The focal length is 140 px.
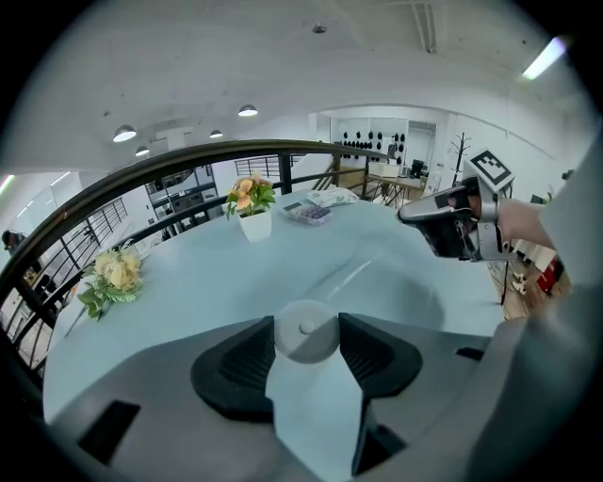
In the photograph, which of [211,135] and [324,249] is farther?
[211,135]

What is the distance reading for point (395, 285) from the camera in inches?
8.10

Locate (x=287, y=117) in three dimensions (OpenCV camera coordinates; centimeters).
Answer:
(-49.2, -388.8, 347.2)

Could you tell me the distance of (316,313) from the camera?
0.10 metres

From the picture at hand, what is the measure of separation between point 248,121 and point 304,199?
18.998 ft

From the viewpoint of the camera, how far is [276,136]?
13.264 ft

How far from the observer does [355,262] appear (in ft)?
0.85

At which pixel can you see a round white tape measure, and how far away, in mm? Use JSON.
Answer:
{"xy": [306, 338], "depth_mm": 88}

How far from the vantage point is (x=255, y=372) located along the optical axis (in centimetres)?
6.5

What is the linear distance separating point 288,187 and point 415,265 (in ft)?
2.43

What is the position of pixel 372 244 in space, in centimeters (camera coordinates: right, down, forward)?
(15.6, 0.0, 30.6)

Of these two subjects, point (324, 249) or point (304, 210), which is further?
point (304, 210)

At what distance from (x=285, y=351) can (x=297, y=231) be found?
29.6 cm

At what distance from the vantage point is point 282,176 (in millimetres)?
749

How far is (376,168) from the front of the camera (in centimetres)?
145.1

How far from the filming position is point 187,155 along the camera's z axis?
0.36 metres

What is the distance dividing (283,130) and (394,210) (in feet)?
16.27

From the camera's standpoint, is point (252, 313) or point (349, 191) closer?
point (252, 313)
